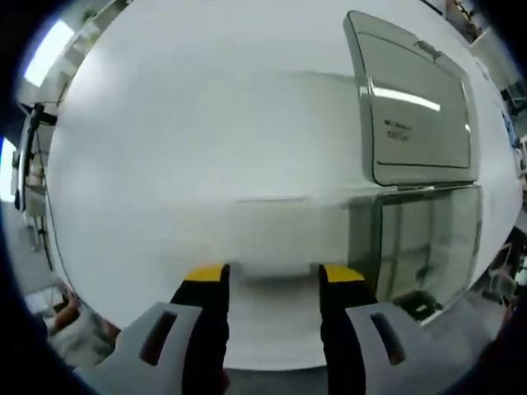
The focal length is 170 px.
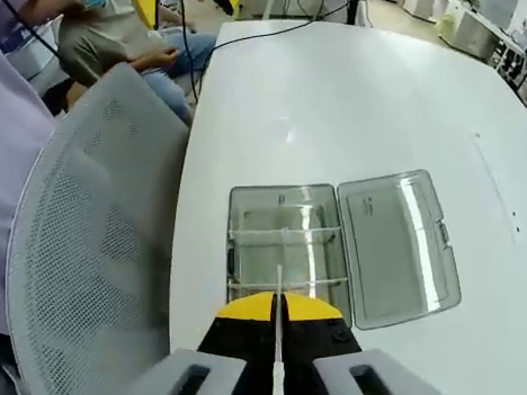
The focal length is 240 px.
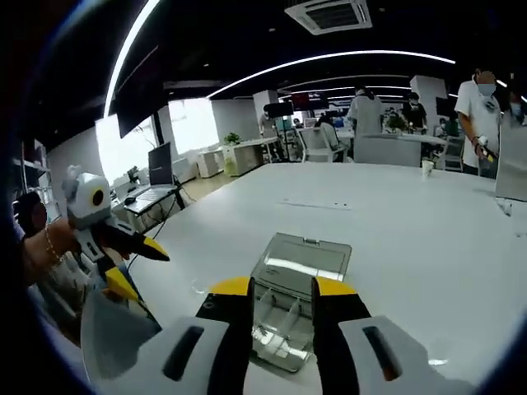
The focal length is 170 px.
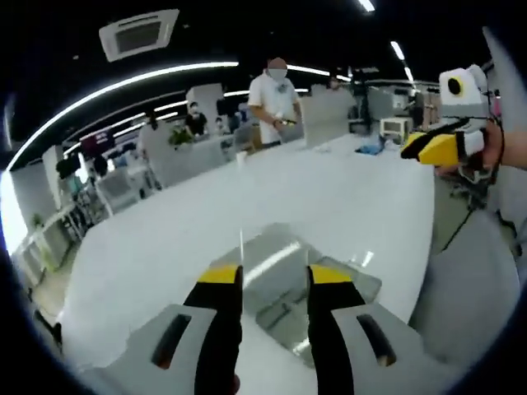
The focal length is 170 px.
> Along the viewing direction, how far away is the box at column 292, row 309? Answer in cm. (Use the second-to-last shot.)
22.0 cm
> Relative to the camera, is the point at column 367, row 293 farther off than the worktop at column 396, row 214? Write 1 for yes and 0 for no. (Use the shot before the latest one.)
0
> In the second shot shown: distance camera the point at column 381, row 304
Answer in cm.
19.7 cm
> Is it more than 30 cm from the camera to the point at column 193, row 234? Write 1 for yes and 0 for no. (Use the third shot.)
1
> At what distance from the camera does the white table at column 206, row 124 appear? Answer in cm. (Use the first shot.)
13.0 cm
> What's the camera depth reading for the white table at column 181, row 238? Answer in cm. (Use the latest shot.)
47.1 cm
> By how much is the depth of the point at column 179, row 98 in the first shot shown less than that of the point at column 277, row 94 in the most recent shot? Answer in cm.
132.8 cm
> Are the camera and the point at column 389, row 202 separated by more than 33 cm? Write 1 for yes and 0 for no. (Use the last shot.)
1
